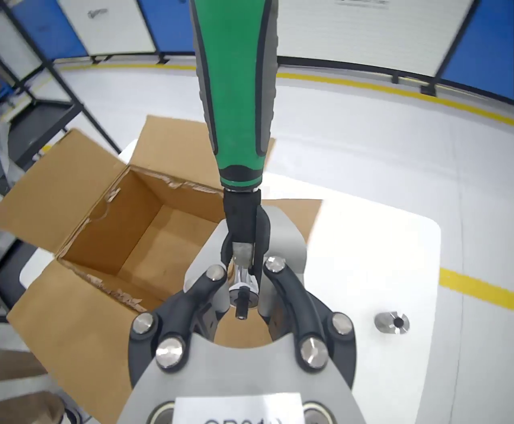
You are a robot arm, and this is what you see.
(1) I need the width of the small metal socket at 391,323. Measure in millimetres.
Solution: ~41 mm
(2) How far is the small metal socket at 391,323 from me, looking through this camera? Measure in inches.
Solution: ~12.7 in
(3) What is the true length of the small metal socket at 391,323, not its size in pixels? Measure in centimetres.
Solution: ~5.8 cm
